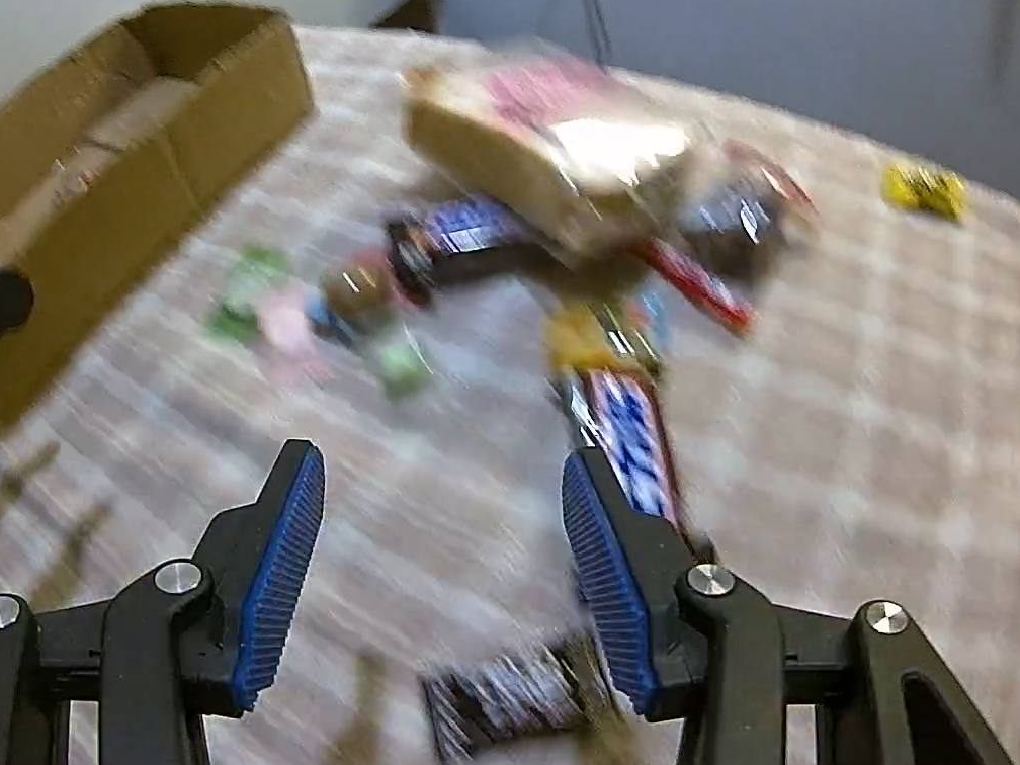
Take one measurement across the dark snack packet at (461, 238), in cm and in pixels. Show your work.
Physical size ≈ 3.2 cm
Opposite edges: (448, 202), (477, 279)
Size in the image = √((477 - 448)² + (279 - 202)²) = 82 px
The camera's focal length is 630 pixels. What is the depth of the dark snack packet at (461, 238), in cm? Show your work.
Depth = focal length · physical size / size in the image = 630 · 3.2 / 82 = 24.6 cm
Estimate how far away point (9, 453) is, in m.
0.218
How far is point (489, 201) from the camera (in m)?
0.245
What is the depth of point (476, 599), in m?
0.167
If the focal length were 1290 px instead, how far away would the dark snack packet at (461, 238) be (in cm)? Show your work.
Depth = focal length · physical size / size in the image = 1290 · 3.2 / 82 = 50.3 cm
